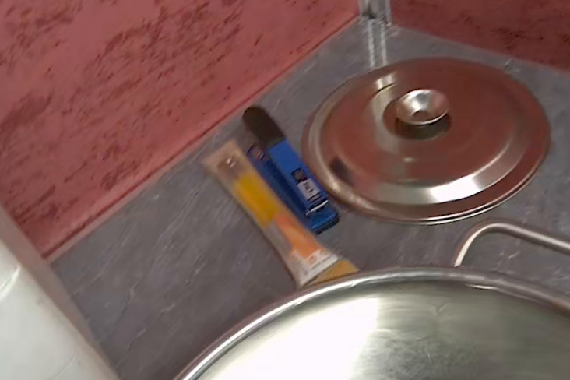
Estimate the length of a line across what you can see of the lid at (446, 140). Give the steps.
True size ~ 25.8 cm
Opposite edges: (305, 140), (548, 140)
Apparent size = 548 - 305 = 243 px
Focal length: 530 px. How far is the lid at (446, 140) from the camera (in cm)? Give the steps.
Depth = focal length * true size / apparent size = 530 * 25.8 / 243 = 56.3 cm
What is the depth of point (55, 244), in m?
0.573
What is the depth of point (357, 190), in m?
0.535
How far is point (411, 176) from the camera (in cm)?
52.5
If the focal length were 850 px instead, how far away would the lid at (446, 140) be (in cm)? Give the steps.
Depth = focal length * true size / apparent size = 850 * 25.8 / 243 = 90.2 cm
